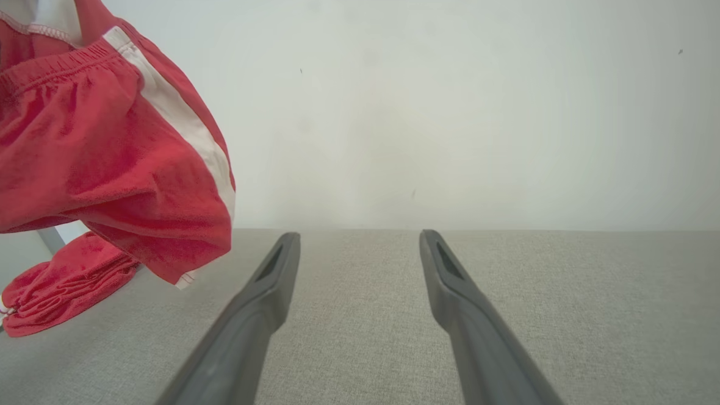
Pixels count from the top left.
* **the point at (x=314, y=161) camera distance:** 595 mm
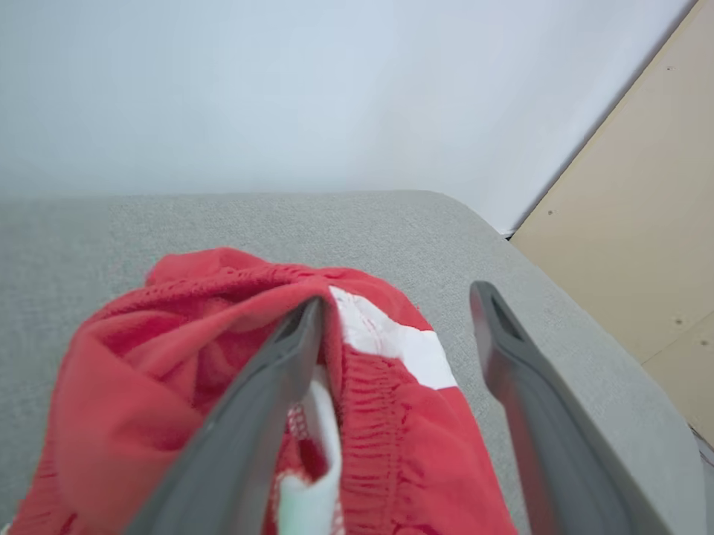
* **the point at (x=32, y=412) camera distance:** 149 mm
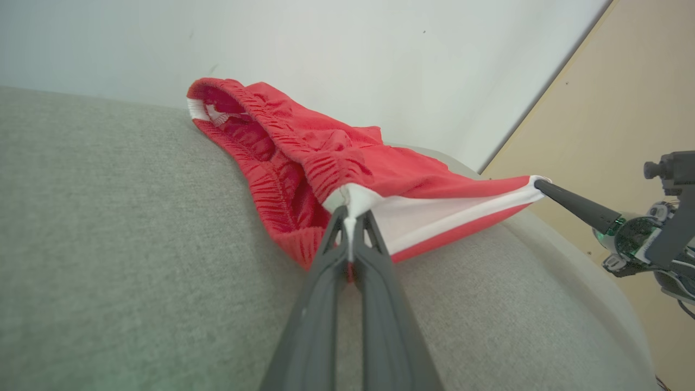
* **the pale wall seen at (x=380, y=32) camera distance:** 486 mm
